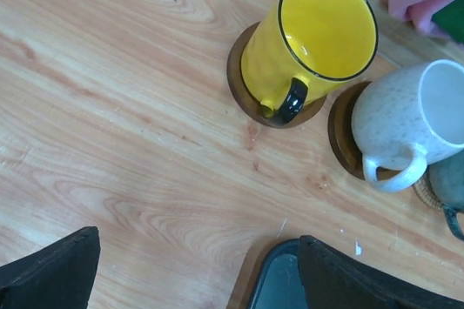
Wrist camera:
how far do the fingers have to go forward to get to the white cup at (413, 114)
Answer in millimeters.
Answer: Close to 154 millimeters.
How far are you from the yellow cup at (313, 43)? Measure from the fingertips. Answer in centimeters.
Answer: The gap is 26.7 centimeters.
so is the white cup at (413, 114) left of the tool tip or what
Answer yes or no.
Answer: no
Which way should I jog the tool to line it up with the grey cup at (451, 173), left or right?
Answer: Hmm, right.
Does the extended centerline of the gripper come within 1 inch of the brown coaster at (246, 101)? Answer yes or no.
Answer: no
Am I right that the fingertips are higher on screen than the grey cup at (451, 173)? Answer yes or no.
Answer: No.
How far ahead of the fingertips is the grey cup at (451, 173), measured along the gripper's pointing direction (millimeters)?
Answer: Approx. 162 millimeters.
